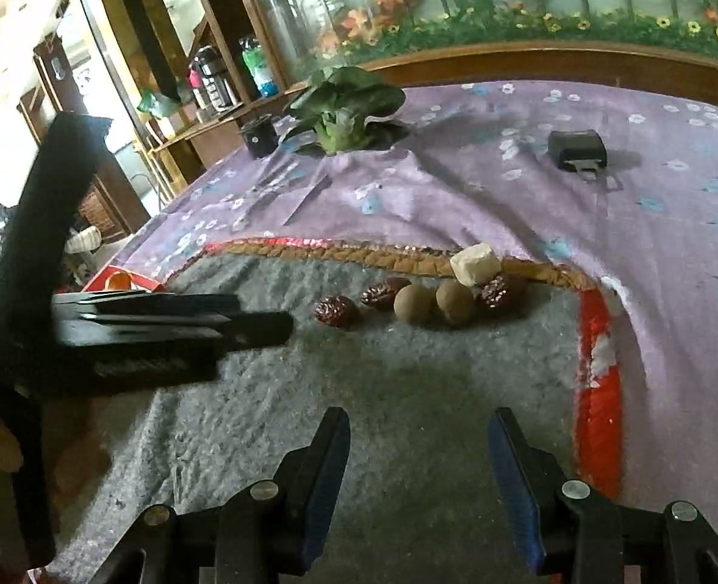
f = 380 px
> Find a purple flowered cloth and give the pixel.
(684, 231)
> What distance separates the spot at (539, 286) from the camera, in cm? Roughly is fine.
roughly 18 cm
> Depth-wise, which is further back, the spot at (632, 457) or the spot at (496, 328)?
the spot at (496, 328)
